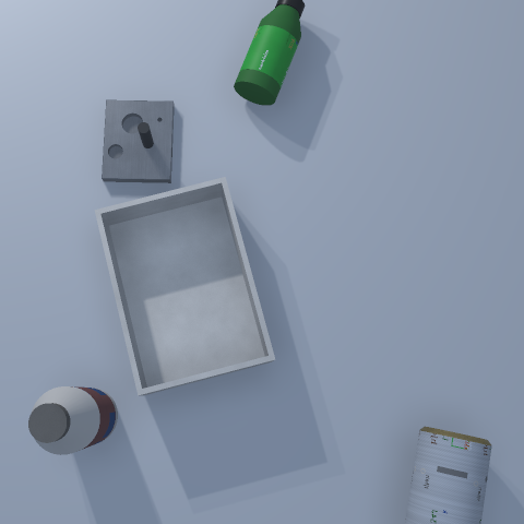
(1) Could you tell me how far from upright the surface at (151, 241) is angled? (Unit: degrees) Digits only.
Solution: 90
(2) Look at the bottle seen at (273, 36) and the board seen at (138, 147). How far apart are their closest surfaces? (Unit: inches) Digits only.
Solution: 3
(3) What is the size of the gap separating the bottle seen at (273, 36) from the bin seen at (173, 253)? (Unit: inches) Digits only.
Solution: 4
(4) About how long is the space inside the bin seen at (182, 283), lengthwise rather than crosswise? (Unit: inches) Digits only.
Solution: 7
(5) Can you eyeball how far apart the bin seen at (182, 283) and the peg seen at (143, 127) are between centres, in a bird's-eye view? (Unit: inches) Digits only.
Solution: 6
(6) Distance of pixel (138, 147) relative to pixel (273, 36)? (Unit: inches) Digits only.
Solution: 7
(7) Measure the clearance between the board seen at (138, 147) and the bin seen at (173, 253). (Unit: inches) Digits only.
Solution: 1
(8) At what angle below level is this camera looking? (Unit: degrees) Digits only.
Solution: 79
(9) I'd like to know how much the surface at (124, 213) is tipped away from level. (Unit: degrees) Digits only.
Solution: 89
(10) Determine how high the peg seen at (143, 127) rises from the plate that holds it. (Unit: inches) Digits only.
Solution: 2
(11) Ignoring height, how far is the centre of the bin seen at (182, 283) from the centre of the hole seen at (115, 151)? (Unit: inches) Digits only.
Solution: 7
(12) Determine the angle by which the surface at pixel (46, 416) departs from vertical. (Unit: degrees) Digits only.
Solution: 90
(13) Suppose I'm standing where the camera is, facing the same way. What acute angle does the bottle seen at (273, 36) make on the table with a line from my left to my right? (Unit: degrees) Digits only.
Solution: 69
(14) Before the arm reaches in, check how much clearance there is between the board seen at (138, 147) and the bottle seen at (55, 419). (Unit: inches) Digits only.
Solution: 9
